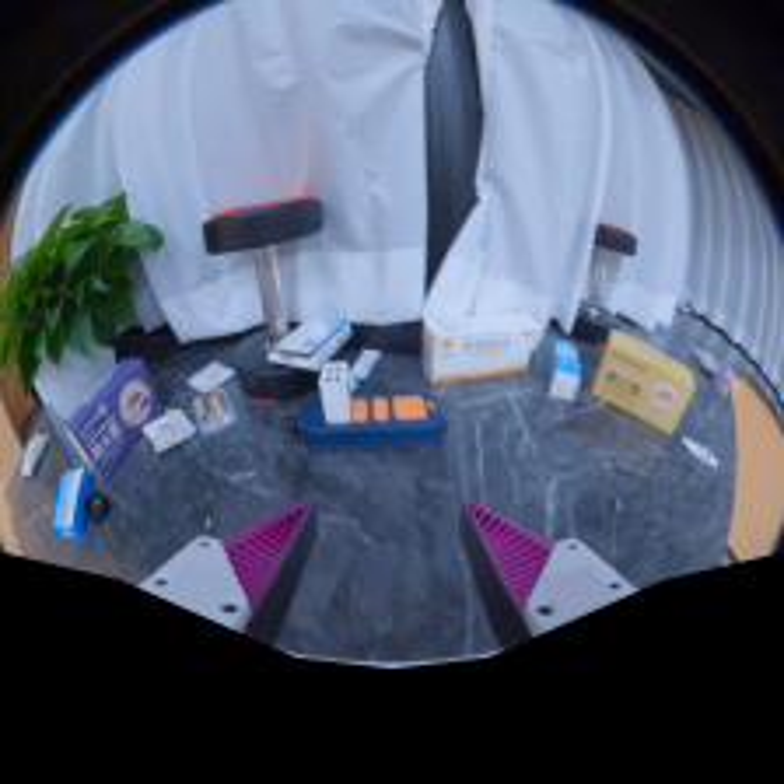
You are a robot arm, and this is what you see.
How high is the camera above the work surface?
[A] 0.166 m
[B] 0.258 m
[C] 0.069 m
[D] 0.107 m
[B]
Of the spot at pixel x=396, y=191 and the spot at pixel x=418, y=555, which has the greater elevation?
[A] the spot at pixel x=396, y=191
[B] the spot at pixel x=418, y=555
[A]
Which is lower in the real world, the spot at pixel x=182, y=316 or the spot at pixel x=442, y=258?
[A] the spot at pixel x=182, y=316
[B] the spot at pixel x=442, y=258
[A]
